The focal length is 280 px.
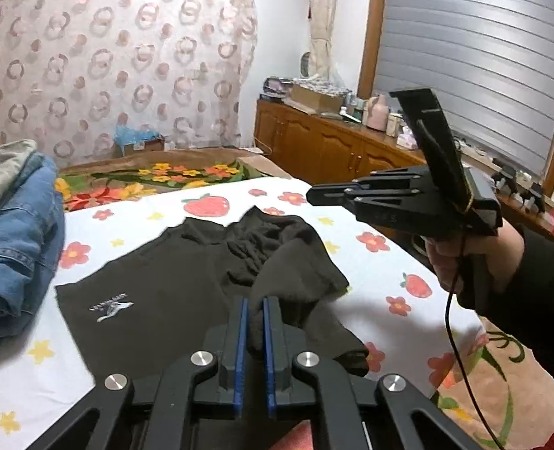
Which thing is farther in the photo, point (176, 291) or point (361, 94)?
point (361, 94)

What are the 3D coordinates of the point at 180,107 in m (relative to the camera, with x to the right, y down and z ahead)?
(-0.683, -0.862, 1.812)

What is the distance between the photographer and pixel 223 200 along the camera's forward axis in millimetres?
451

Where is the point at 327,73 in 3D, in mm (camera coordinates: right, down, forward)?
(407, -1161, 1896)

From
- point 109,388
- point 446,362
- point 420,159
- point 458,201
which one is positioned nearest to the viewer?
point 109,388

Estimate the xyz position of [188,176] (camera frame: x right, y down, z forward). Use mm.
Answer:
(-383, -212, 1162)

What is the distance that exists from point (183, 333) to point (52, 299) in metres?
0.157

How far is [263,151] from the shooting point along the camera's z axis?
221.1 centimetres

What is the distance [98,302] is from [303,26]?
8.245ft

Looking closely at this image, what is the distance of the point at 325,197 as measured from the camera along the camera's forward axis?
238 mm

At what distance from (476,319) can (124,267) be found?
453 mm

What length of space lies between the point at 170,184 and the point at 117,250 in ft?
2.712

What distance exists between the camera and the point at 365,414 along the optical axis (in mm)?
63

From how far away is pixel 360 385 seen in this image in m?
0.069

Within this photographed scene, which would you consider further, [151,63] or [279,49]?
[279,49]

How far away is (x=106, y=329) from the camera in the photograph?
20.7 centimetres

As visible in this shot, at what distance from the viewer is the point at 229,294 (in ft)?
0.890

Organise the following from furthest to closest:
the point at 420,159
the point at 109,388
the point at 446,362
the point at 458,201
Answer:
the point at 420,159
the point at 446,362
the point at 458,201
the point at 109,388

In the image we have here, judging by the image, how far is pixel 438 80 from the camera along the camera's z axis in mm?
1358

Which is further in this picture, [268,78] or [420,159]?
[268,78]

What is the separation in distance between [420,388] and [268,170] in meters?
1.235

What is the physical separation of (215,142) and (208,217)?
183.0 cm

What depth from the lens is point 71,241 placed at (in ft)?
0.987
